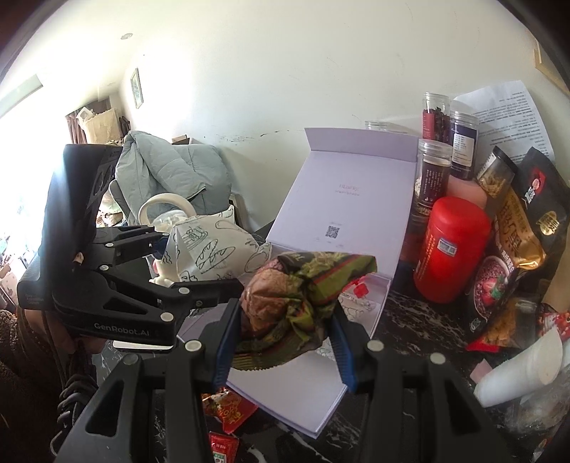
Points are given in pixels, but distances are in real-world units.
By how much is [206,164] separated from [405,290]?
875 mm

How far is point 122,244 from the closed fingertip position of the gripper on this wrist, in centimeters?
14.4

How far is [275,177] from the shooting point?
0.76 metres

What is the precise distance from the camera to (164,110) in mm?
1099

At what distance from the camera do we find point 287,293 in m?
0.10

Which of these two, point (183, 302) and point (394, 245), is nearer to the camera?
point (183, 302)

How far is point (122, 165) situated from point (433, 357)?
100.9cm

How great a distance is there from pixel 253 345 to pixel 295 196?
336mm

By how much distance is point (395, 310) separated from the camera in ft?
0.98

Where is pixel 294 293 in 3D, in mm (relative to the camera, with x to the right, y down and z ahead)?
(5, 21, 96)

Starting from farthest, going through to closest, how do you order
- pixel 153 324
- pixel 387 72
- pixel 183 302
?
pixel 387 72, pixel 183 302, pixel 153 324

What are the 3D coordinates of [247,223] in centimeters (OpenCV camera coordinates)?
(-17.4, -11.4, 106.6)

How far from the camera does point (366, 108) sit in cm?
41.2

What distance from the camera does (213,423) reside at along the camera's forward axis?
0.642 feet

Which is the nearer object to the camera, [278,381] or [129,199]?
[278,381]

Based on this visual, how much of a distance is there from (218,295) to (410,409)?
0.26 meters

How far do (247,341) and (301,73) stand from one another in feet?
2.08

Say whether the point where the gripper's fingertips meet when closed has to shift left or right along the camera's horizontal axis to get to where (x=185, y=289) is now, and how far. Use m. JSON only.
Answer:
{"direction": "left", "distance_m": 0.063}

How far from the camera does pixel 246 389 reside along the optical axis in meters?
0.23

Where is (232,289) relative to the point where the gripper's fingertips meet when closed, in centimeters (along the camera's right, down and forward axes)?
(-3.7, -0.6, 2.2)

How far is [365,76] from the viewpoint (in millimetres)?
361

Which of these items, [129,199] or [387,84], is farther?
[129,199]

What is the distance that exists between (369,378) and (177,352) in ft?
0.23

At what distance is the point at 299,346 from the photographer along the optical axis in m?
0.10

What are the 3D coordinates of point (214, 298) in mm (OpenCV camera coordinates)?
(-45, 34, 137)

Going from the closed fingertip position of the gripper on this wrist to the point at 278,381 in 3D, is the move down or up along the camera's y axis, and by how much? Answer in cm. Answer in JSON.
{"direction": "down", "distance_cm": 13.5}

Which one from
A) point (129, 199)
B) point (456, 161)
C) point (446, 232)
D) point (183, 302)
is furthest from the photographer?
point (129, 199)
